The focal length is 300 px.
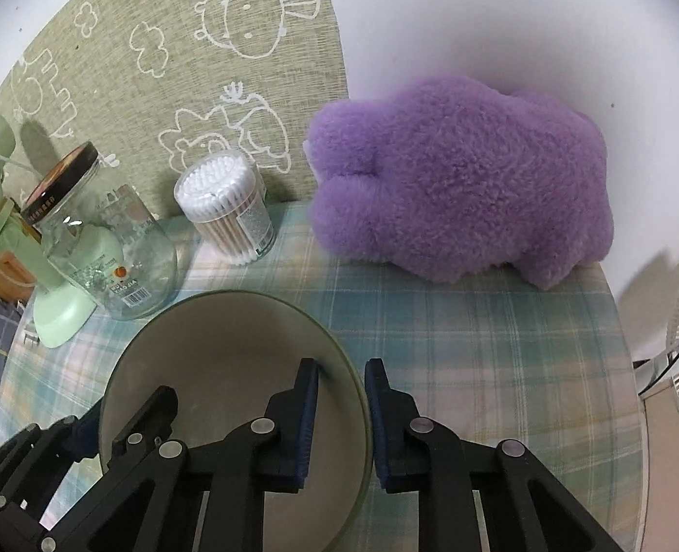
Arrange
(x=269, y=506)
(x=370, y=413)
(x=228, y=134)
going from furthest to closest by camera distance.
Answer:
(x=228, y=134), (x=269, y=506), (x=370, y=413)

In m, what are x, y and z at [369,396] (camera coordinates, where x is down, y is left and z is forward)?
(0.042, -0.010, 0.099)

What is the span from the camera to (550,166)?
0.129 metres

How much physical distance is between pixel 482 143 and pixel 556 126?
0.183 ft

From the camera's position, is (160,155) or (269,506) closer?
(269,506)

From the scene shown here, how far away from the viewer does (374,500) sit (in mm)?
123

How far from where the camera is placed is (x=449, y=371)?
0.160 m

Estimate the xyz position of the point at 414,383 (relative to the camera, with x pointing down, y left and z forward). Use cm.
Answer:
(6.1, -4.3, 15.9)

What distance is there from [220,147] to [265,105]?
0.197 ft

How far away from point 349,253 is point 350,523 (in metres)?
0.158

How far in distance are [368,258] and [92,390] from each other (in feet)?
0.846

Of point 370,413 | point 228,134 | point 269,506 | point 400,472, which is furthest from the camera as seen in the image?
point 228,134

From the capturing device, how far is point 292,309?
0.121 metres

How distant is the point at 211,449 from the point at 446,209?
15.5 centimetres

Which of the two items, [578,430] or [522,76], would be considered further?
[522,76]

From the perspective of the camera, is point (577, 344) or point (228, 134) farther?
point (228, 134)

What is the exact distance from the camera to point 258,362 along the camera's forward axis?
0.489 ft

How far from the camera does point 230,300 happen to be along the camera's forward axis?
133mm

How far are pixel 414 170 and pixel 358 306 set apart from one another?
92 mm

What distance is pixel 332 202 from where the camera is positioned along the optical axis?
7.32 inches

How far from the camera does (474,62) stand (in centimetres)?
15.5

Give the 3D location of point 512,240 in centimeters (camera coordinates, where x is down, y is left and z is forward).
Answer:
(-2.2, -10.3, 15.7)

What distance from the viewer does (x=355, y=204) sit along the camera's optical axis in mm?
179
